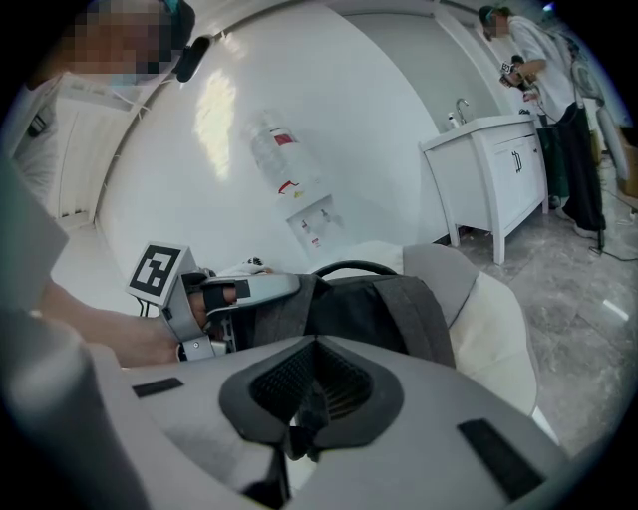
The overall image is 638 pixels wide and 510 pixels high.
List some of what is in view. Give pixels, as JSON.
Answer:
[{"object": "thin dark strap", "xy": [300, 423]}]

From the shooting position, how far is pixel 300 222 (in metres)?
0.695

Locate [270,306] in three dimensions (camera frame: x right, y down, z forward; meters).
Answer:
(-0.056, 0.054, 0.169)

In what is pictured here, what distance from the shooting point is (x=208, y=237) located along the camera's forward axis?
1.053 meters

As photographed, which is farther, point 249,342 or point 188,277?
point 249,342

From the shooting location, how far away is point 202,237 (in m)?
1.055

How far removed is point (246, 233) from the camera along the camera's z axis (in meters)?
1.037

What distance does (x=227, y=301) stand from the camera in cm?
13.4

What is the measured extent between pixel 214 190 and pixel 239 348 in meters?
1.198

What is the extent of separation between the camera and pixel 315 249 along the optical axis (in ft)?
2.501

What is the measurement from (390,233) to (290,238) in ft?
2.321

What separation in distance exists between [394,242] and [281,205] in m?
0.815

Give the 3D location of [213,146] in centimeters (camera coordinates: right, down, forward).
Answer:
(-76.3, -82.9, 81.4)

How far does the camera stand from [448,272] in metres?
0.378

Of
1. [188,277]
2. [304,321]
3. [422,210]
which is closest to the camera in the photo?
[188,277]

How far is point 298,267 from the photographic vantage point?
3.657 ft

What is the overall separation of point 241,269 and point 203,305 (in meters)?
0.844

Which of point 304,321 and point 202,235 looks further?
point 202,235
